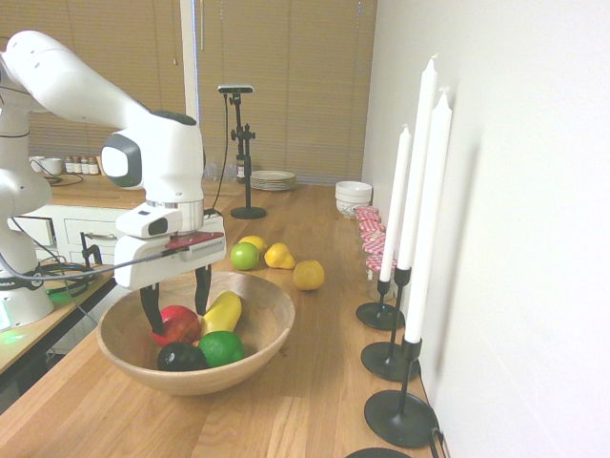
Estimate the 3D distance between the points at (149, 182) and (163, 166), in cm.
4.2
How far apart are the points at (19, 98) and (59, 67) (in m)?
0.173
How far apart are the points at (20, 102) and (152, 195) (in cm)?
43.9
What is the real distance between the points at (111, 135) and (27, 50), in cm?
25.5
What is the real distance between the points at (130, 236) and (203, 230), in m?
0.127
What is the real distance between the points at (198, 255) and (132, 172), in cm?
16.8
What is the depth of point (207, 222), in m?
0.643
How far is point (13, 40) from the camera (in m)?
0.665
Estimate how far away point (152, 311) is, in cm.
58.7
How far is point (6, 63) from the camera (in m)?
0.682
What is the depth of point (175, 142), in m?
0.534
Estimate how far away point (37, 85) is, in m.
0.643
